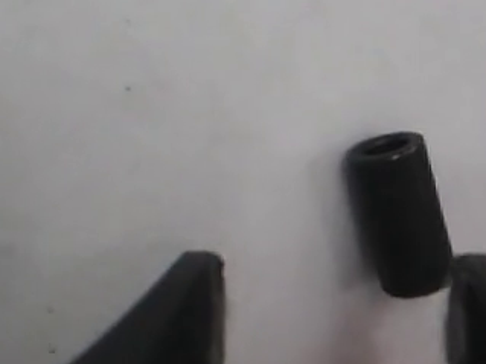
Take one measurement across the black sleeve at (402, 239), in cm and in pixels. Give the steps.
Real span ≈ 3.8 cm
Opposite edges: (377, 135), (417, 297)
Span in the image = √((417 - 377)² + (297 - 135)²) = 167 px
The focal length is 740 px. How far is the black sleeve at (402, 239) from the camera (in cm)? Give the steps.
Depth = focal length × real span / span in the image = 740 × 3.8 / 167 = 16.8 cm
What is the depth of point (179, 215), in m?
0.16
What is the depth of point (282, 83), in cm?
16.8
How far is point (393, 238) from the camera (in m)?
0.17
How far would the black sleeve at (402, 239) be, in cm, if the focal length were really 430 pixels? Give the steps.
Depth = focal length × real span / span in the image = 430 × 3.8 / 167 = 9.8 cm
